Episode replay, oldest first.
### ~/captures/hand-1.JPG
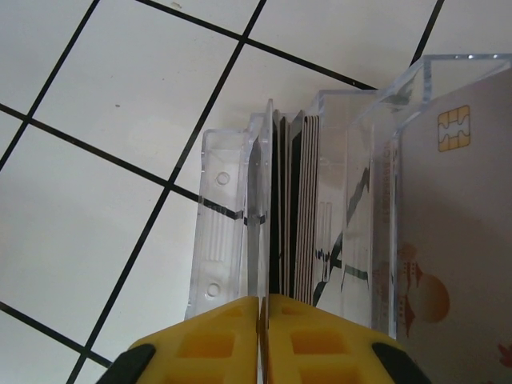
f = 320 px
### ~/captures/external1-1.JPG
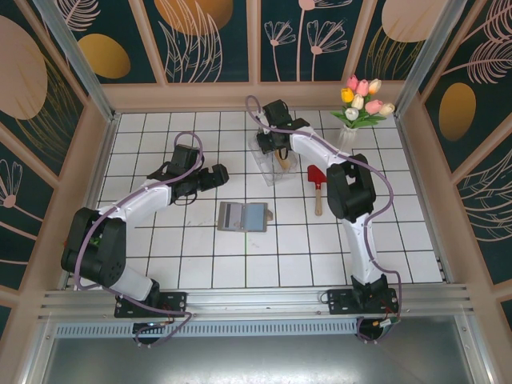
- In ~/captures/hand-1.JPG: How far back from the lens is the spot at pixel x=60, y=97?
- roughly 193 millimetres
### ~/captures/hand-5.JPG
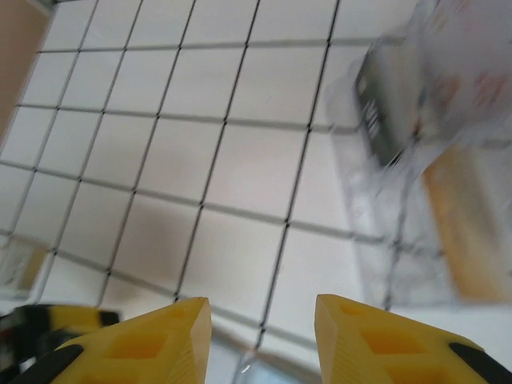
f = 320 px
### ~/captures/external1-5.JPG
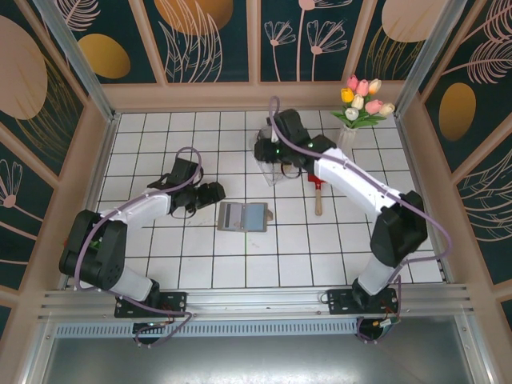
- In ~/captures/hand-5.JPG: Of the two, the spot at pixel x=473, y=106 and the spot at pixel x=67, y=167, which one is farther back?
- the spot at pixel x=67, y=167
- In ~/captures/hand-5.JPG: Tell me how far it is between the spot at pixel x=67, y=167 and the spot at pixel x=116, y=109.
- roughly 107 millimetres
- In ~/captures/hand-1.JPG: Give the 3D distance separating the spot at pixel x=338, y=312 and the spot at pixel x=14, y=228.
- roughly 188 millimetres
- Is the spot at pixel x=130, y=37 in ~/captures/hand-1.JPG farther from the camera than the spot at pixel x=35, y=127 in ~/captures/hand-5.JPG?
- no
